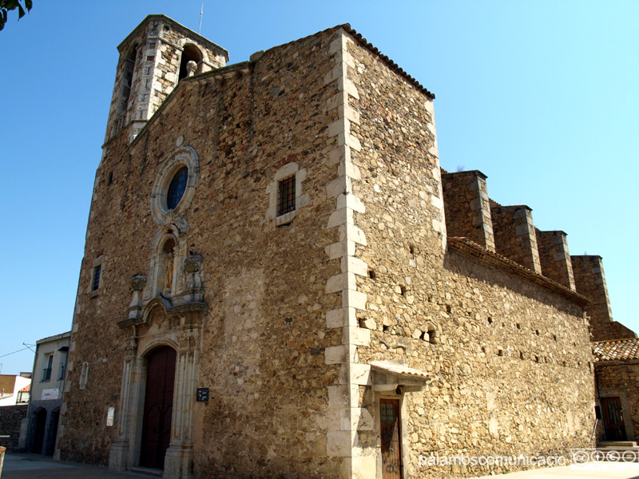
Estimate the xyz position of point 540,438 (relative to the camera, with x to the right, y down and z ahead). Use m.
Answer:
(4.74, 4.28, 10.40)

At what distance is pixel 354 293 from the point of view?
273 inches

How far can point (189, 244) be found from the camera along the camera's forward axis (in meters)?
10.3

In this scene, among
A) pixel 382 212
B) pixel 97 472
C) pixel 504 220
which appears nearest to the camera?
pixel 382 212

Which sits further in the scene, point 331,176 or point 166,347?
point 166,347

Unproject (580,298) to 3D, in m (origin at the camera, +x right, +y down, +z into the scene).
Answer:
(7.75, 1.74, 14.38)

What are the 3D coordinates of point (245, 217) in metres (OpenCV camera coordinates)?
(-1.38, -0.41, 9.06)

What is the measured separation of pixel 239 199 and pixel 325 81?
2.74m

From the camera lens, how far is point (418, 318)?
26.4 feet

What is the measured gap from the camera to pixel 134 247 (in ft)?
40.4

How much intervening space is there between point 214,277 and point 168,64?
908 cm

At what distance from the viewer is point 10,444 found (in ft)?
63.0

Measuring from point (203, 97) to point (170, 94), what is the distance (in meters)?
1.41

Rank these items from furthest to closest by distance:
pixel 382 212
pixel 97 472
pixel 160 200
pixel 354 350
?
pixel 160 200
pixel 97 472
pixel 382 212
pixel 354 350

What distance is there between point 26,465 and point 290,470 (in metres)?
8.97

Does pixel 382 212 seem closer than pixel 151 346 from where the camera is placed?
Yes

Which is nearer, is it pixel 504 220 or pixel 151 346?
pixel 151 346

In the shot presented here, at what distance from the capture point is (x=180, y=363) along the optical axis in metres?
9.27

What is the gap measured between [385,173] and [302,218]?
1.69m

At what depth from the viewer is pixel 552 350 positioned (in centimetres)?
1220

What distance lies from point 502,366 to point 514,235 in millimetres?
5763

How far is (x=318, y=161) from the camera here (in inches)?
316

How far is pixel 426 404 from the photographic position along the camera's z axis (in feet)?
25.2
